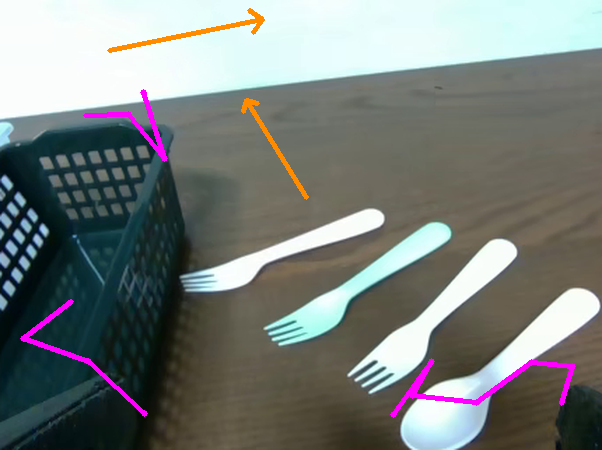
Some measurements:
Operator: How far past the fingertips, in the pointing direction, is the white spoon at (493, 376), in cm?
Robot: 13.0 cm.
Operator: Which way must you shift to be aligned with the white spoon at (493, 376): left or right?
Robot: Right.
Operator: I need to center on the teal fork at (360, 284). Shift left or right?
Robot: Right.
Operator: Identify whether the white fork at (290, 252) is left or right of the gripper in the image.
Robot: Left.
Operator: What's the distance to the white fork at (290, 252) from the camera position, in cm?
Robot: 34.3 cm.
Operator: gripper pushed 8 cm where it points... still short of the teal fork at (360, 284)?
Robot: Yes.
